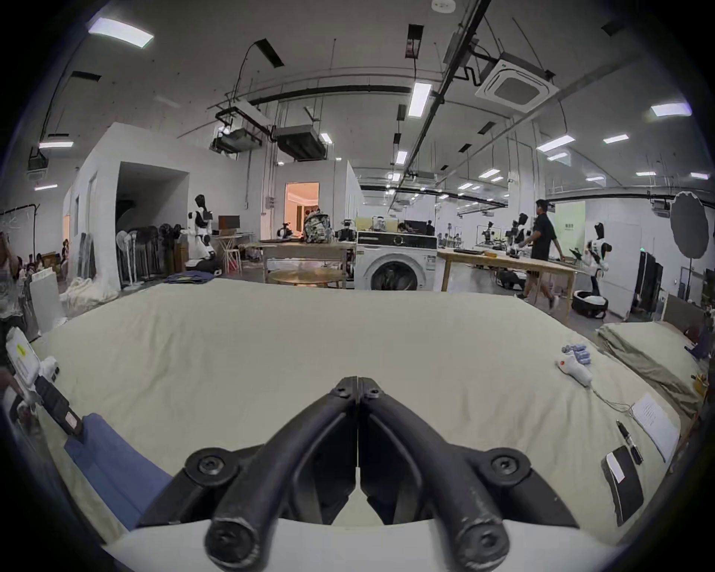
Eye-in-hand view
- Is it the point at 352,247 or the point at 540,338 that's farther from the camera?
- The point at 352,247.
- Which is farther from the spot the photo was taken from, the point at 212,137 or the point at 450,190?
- The point at 450,190.
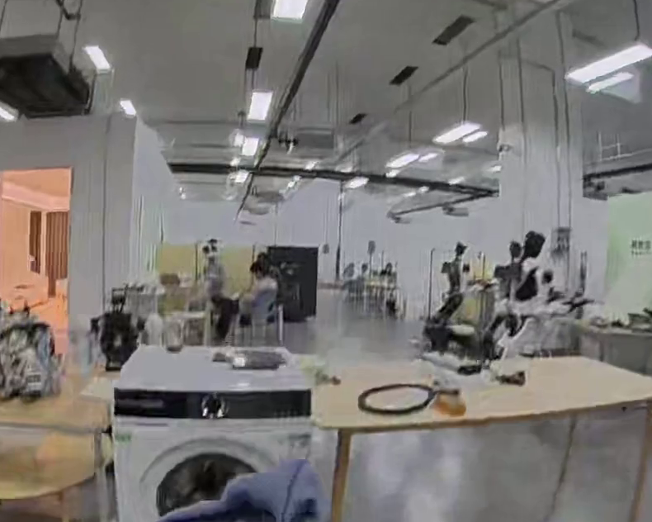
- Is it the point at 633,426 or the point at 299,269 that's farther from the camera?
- The point at 299,269.
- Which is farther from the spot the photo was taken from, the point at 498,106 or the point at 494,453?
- The point at 498,106.
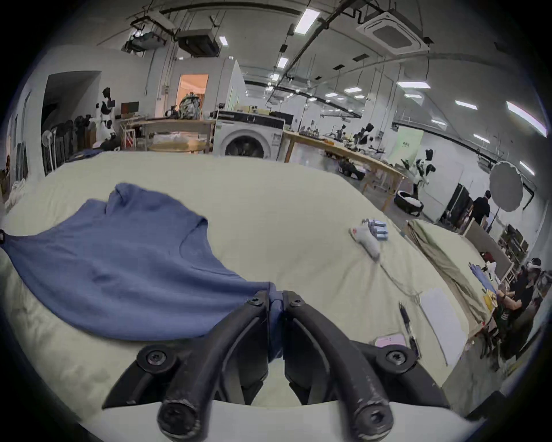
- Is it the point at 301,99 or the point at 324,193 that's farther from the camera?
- The point at 301,99.
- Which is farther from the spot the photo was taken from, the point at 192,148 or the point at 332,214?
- The point at 192,148.
